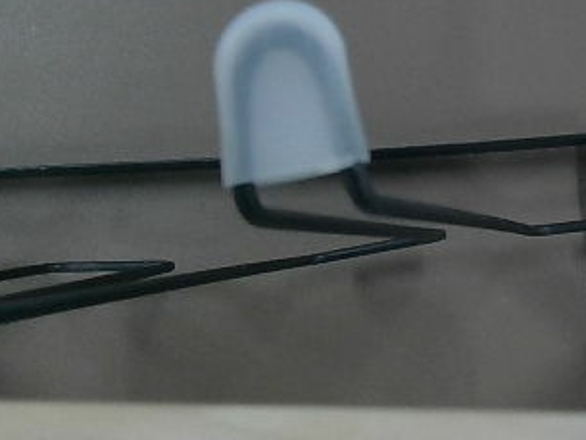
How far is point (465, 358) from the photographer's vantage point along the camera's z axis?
268mm

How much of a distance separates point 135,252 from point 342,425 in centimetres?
21.5

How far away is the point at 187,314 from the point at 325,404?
5.5 cm

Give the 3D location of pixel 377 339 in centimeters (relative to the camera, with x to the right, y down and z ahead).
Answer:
(2.6, 3.7, 27.7)

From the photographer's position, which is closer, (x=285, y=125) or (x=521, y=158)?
(x=285, y=125)

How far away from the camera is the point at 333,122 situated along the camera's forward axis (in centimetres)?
12.5

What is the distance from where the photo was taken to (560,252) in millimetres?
262

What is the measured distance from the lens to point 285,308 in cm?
28.8

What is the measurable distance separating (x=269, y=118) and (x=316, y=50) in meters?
0.01

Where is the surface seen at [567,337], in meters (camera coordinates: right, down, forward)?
(0.082, 0.035, 0.259)

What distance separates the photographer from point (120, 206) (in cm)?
31.1

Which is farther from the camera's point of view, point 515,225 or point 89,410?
point 515,225

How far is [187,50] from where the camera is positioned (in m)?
0.31

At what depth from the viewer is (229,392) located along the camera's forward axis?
0.29 metres

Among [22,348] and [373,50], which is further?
[22,348]

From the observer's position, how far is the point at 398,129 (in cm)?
28.2

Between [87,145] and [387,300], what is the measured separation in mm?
118

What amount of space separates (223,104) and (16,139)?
215mm

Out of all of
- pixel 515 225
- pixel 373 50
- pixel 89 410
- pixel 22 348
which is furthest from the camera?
pixel 22 348

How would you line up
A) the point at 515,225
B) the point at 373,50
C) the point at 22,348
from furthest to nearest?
the point at 22,348
the point at 373,50
the point at 515,225

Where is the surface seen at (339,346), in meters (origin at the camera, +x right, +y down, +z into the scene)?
(0.015, 0.040, 0.281)

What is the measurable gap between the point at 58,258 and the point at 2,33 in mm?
84

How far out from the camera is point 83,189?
1.039ft
